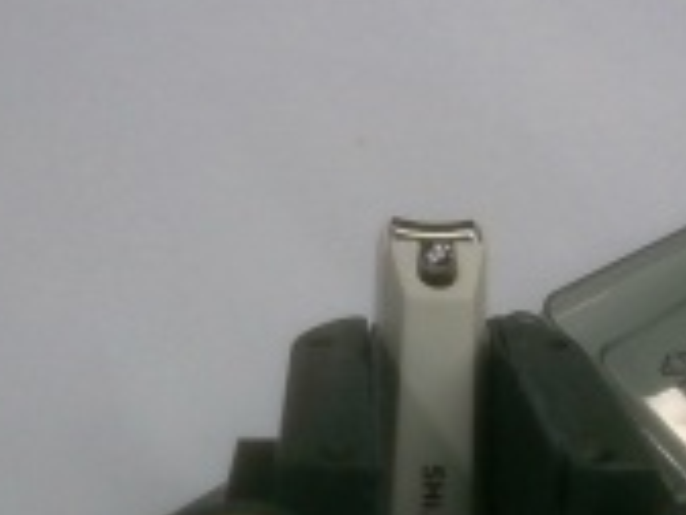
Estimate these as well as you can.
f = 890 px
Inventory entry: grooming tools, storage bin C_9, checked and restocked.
Q: Where along the depth axis is the nail clipper located at (430, 435), counting from the camera?
A: Approx. 8.7 centimetres
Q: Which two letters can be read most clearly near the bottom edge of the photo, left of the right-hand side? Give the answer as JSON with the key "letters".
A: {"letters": "SH"}
Q: The spot at (71, 369) nearer to the lens than the spot at (2, 104)?
A: Yes
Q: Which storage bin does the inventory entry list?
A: Bin C_9
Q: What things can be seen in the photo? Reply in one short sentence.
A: A nail clipper held between two dark gripper fingers, and part of a clear plastic container, are in view.
Q: Looking at this photo, what's the depth of the spot at (626, 349)?
A: Approx. 22.0 centimetres
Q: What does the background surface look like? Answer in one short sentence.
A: It is a plain, pale greyish-lavender surface.
